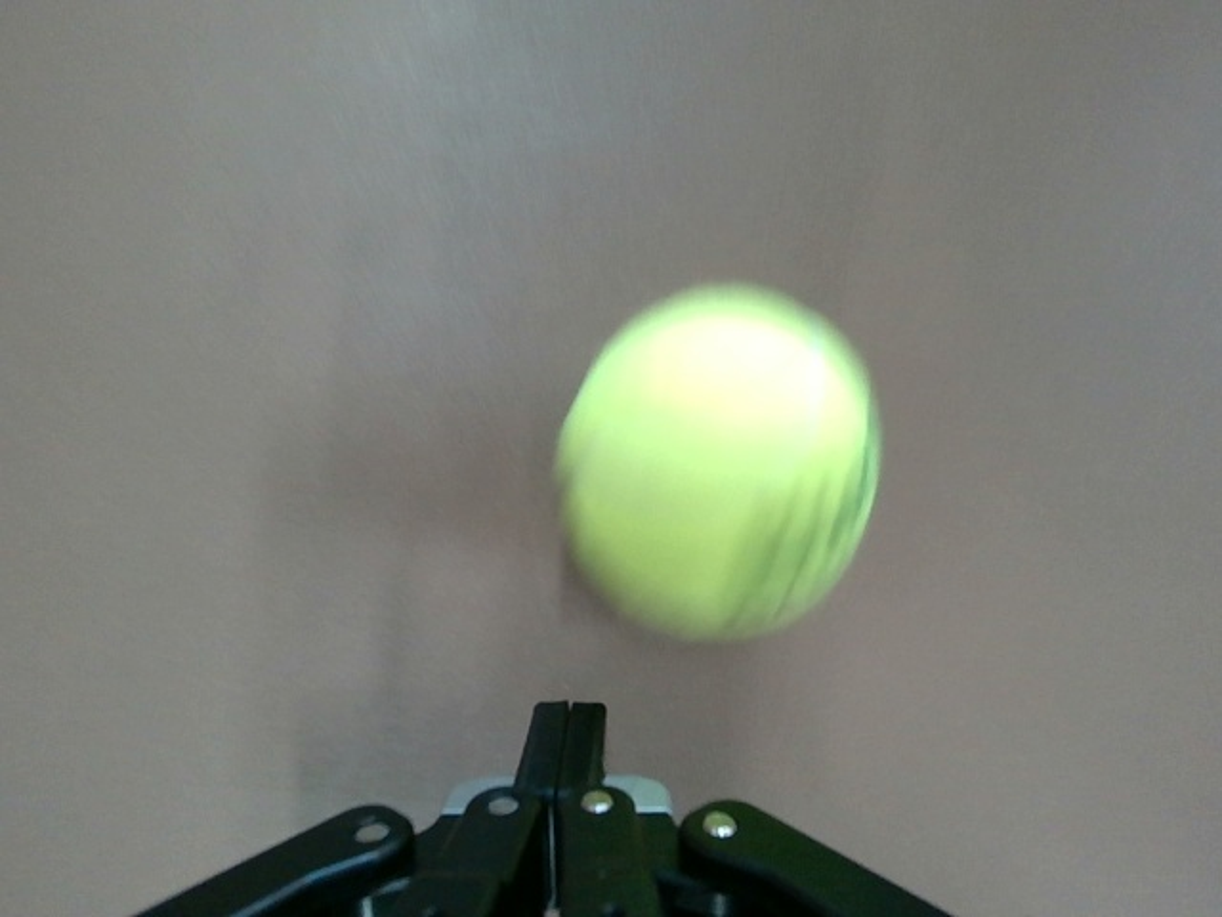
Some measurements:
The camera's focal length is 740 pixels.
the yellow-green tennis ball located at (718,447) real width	2.9 inches
